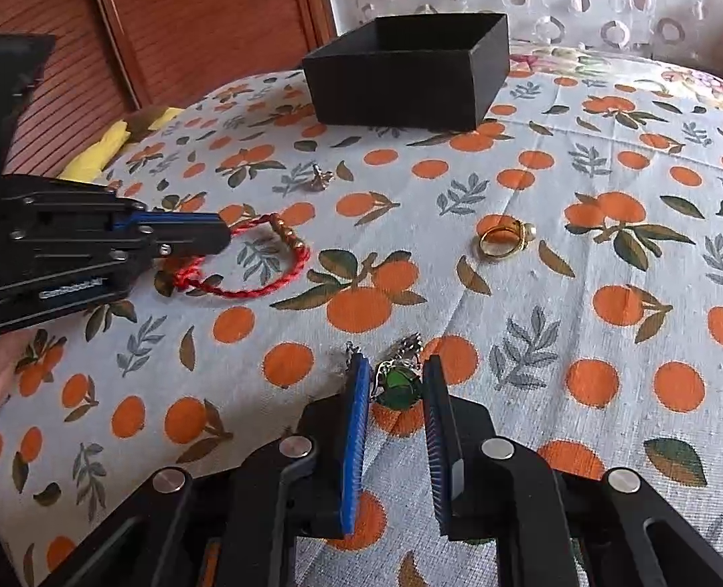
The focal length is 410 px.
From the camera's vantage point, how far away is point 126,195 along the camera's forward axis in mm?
307

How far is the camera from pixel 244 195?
0.253m

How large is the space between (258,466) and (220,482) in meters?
0.011

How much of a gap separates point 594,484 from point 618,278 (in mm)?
108

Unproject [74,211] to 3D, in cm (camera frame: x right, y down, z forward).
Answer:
(-14.6, -3.8, 16.9)

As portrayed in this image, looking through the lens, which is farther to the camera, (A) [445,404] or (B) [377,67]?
(B) [377,67]

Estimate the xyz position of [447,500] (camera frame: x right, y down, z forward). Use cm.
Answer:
(1.6, 4.1, 7.2)

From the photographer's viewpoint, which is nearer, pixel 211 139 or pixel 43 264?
pixel 43 264

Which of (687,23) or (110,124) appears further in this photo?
(687,23)

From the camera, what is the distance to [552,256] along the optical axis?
0.541ft

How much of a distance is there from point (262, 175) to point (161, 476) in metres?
0.230

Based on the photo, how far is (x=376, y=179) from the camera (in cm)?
23.2

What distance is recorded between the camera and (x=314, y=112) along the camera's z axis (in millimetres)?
323

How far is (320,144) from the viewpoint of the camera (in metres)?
0.278

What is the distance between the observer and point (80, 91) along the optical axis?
0.681 metres

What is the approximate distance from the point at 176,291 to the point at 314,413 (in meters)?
0.142

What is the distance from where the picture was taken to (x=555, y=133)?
22.9 centimetres

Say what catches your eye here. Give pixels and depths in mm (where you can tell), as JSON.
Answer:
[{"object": "gold ring", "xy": [504, 237]}, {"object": "bracelet", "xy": [264, 287]}, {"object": "green stone", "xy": [397, 383]}, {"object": "box", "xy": [411, 83], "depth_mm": 238}]
